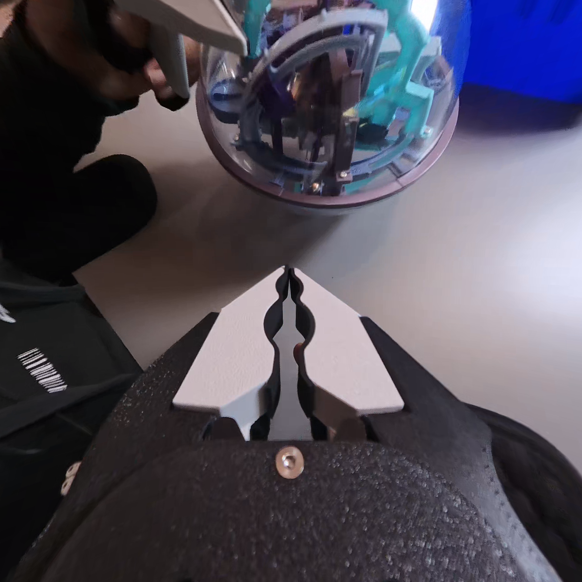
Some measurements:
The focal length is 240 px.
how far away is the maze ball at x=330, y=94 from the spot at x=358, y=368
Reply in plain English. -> About 11.8 cm, straight-line.
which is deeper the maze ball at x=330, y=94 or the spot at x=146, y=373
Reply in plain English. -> That's the maze ball at x=330, y=94.
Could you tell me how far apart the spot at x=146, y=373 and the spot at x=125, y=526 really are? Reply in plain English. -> Around 3.7 cm.
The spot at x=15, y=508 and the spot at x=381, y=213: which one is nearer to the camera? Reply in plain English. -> Going with the spot at x=15, y=508.
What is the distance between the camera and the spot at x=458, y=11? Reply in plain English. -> 10.8 cm.
